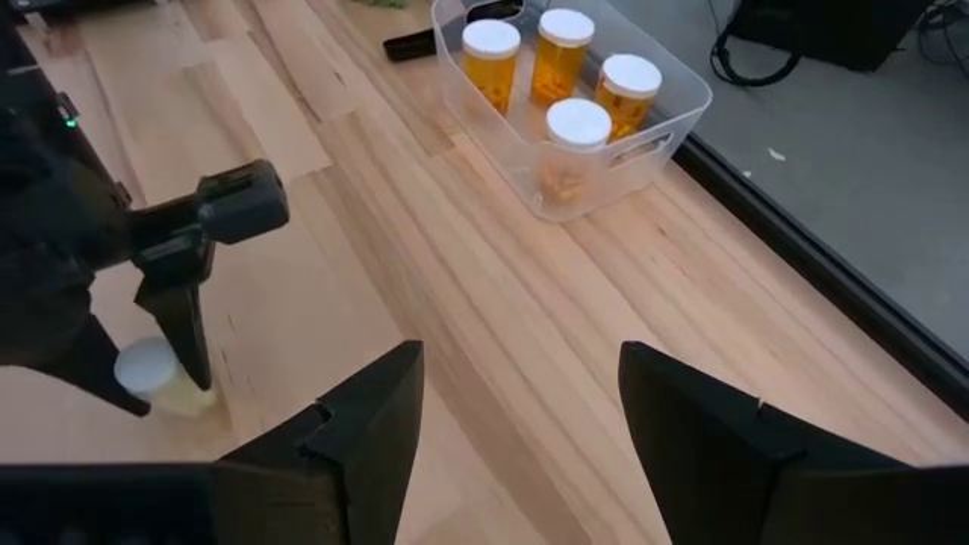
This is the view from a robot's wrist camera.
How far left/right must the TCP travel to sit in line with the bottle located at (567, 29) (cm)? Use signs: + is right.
5.5
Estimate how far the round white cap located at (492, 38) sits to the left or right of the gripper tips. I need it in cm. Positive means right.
-0.5
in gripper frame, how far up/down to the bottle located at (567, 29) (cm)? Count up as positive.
10.3
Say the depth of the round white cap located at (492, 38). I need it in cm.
37.6
